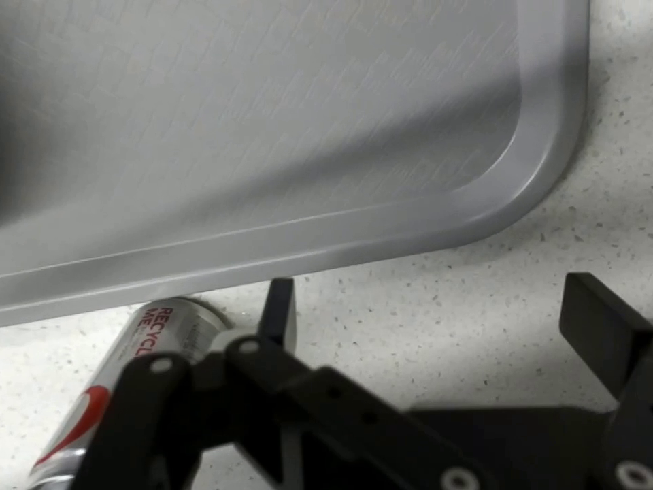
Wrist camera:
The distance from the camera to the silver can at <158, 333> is 22.9 cm.
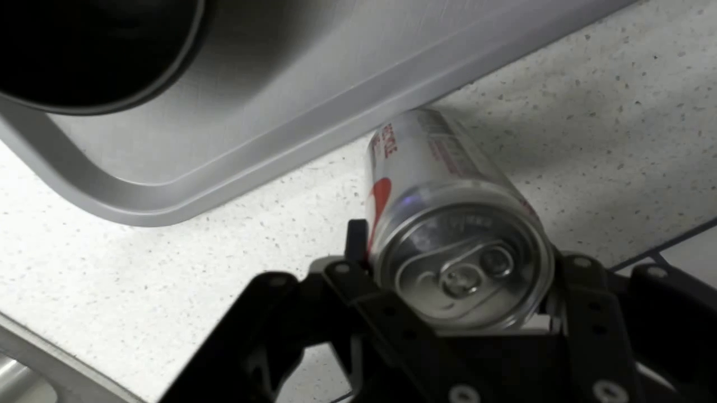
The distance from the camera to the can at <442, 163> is 14.4 cm.
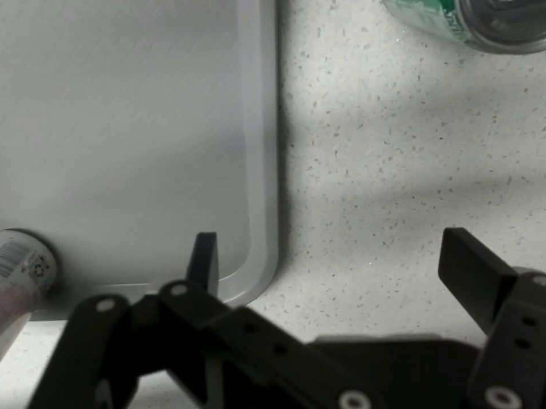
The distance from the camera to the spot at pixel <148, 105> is 25.2 cm.
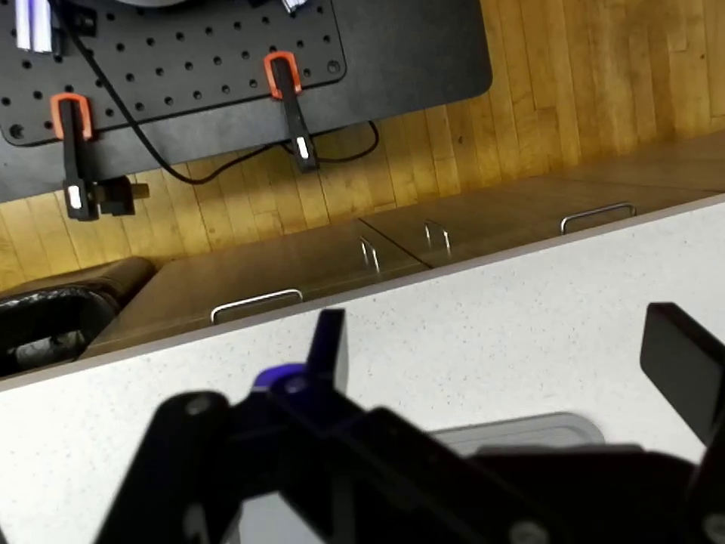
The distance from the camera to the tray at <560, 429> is 59.3 cm.
